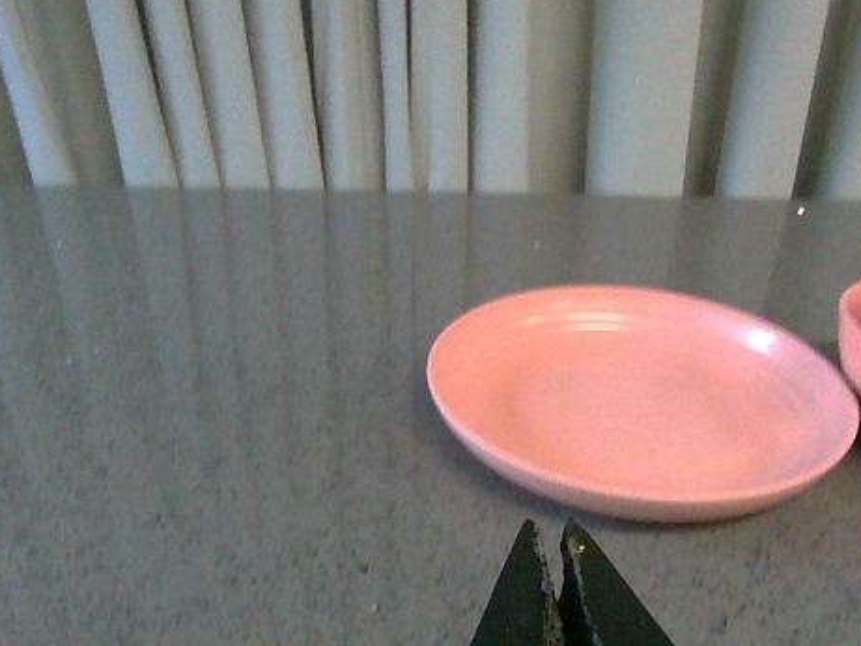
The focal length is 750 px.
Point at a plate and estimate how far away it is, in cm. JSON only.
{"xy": [641, 404], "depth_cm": 36.2}
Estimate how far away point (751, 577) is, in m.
0.27
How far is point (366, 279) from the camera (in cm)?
51.8
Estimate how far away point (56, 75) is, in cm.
68.7
